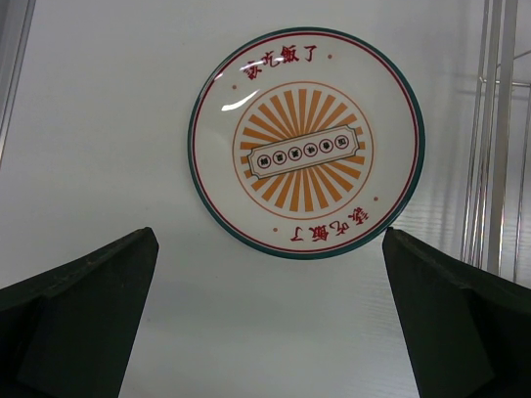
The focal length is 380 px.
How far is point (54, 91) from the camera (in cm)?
36.8
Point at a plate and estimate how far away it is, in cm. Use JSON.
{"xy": [306, 135], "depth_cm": 34.2}
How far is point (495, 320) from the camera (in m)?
0.07
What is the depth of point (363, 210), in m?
0.33
